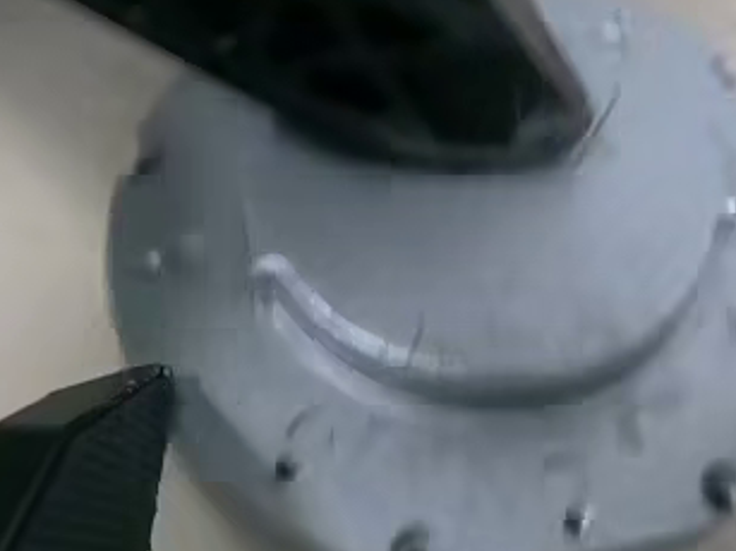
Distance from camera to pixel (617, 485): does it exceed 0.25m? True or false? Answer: false
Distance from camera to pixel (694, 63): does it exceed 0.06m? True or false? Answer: true
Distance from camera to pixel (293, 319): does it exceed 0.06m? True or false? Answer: true
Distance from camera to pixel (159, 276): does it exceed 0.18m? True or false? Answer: false
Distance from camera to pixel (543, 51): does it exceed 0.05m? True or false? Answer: true
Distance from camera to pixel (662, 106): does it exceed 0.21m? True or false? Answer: false
